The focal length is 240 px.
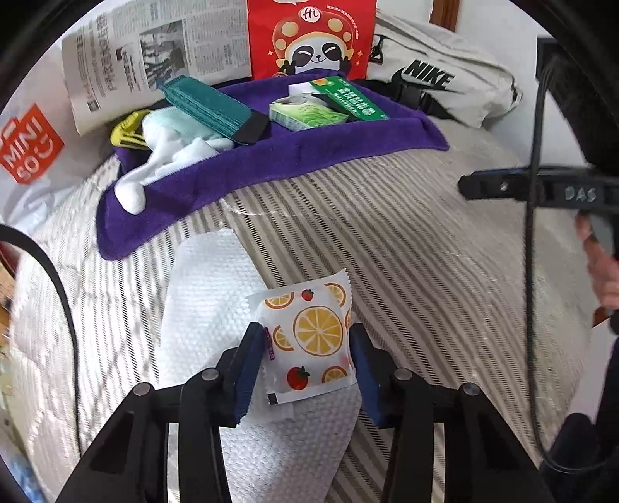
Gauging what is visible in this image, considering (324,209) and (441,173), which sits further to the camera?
(441,173)

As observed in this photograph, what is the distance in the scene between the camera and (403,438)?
0.048m

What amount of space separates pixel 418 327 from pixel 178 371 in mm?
145

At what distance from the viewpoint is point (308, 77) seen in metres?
0.291

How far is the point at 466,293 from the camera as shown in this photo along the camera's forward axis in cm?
14.3

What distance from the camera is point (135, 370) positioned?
0.109 meters

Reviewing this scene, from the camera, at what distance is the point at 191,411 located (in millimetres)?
57

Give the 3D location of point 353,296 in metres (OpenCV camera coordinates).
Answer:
(0.029, 0.017, 0.142)

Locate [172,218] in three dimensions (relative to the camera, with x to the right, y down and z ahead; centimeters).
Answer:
(-10.5, -4.0, 16.3)

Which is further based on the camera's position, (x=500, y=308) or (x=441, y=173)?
(x=441, y=173)

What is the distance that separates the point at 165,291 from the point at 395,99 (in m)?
0.463

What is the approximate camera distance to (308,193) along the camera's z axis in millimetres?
186

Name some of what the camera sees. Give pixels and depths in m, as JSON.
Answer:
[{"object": "striped quilt", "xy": [425, 271], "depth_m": 0.153}, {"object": "white textured cloth", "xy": [209, 294], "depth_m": 0.139}, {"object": "purple towel", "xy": [271, 162], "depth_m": 0.176}, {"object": "small fruit-print packet", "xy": [309, 340], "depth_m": 0.119}]

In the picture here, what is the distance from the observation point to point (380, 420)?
0.063 m

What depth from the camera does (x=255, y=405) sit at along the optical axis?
4.15 inches

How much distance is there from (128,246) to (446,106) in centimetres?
53.4

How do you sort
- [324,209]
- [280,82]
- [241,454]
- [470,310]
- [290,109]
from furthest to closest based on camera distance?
1. [280,82]
2. [290,109]
3. [324,209]
4. [470,310]
5. [241,454]

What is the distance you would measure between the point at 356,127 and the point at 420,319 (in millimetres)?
174
